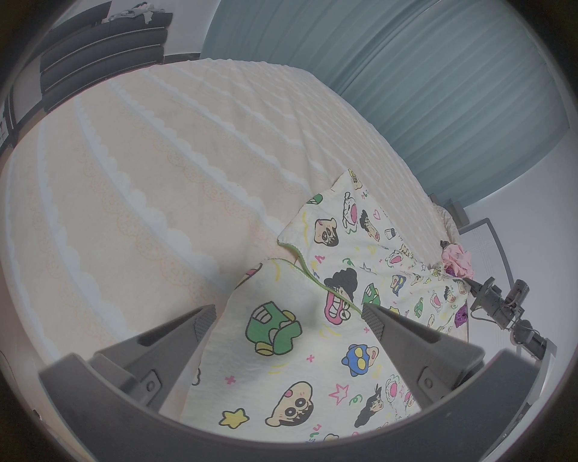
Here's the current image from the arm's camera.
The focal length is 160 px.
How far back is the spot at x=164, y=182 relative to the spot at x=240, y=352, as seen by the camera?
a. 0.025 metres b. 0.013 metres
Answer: a.
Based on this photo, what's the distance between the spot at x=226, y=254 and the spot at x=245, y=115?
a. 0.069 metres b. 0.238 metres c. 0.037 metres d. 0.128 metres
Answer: b.
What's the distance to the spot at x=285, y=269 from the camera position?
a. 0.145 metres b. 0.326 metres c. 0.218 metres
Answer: a.
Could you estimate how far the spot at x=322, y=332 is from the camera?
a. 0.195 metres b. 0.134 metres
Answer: b.
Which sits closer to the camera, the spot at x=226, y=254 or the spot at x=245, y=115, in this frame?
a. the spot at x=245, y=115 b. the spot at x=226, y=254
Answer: b.
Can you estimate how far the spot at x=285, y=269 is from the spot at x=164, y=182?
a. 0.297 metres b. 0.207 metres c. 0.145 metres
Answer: c.
